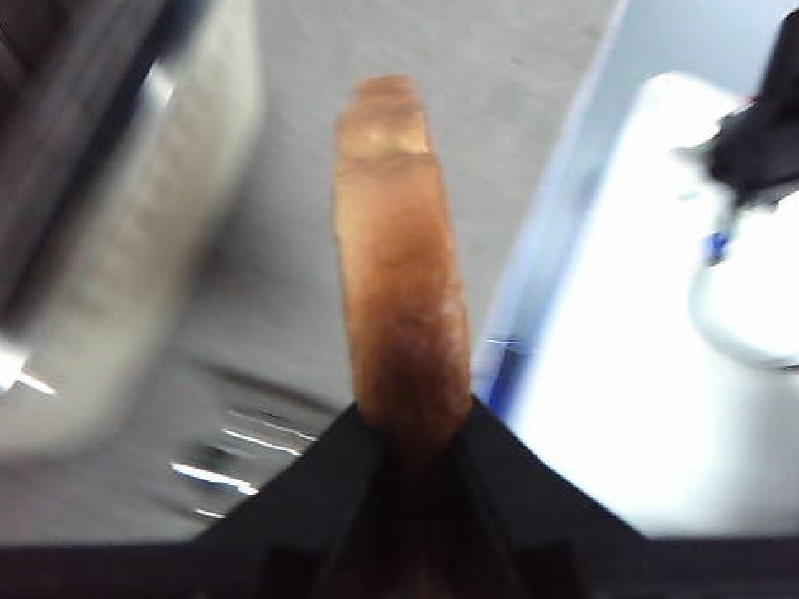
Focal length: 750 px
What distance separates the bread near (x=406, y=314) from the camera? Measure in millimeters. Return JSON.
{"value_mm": 99}

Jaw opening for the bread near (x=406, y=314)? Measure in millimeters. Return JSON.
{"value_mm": 15}

